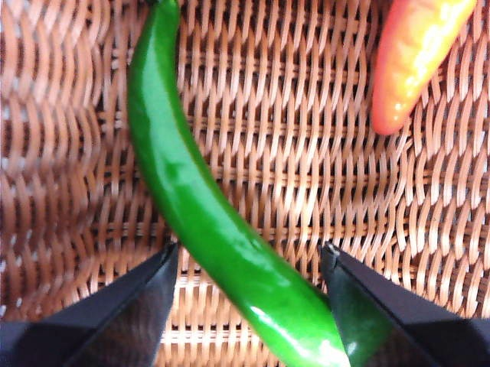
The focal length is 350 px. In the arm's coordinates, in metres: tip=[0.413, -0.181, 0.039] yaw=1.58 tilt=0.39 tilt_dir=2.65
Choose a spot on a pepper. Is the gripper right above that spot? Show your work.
Pepper: pixel (206, 222)
Where the gripper would land: (250, 254)
Error right in the image ≈ -0.017 m
Error up in the image ≈ 0.014 m
Image right, in the arm's axes = (cos(yaw), sin(yaw)) = (cos(1.58), sin(1.58)) = (-0.009, 1.000)
Image up, in the arm's axes = (-sin(yaw), cos(yaw)) = (-1.000, -0.009)
Move = error right × image right + error up × image up = -0.017 × (-0.009, 1.000) + 0.014 × (-1.000, -0.009) = (-0.014, -0.017) m
Target = tip + move = (0.413, -0.181) + (-0.014, -0.017) = (0.399, -0.198) m
Length of the move = √((-0.014)² + (-0.017)²) = 0.022 m
Lined up (within 0.02 m)? 0.022 ≥ 0.02, so no
